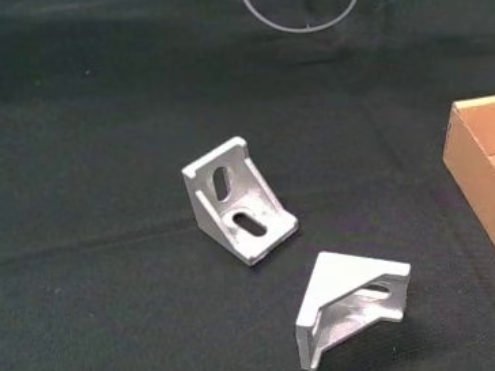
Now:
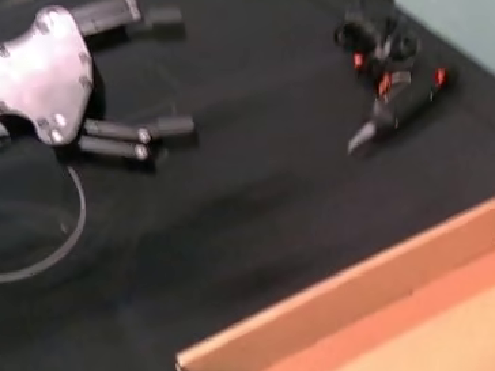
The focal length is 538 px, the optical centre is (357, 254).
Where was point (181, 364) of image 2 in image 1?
[457, 108]
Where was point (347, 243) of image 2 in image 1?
out of view
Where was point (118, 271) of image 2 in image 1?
[358, 66]
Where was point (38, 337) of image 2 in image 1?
[291, 94]
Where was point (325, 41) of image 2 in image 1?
out of view
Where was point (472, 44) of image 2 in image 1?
out of view
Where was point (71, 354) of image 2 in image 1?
[321, 110]
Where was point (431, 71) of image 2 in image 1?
out of view
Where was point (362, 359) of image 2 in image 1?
out of view
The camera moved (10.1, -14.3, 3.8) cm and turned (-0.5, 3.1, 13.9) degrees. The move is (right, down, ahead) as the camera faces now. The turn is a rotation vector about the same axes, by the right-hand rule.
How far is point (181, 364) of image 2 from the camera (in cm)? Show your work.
Same point in image 1: (457, 108)
Lens distortion: small
With the camera's turn undone = (457, 108) rotated by (0.5, -3.1, -13.9) degrees = (389, 88)
Disparity in y = 88 - 364 = -276 px
Pixels from centre = 88 - 254 = -166 px
Depth = (focal length * move down - pixels from centre * move ahead) / disparity = (538 * (-14.3) - (-166) * 3.8) / (-276) = (-7693.4 - (-630.8)) / (-276) = -7062.6 / (-276) = 25.6 cm
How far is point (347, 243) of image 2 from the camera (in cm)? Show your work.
Same point in image 1: out of view, so can't triangulate
Depth ~ 34.6 cm
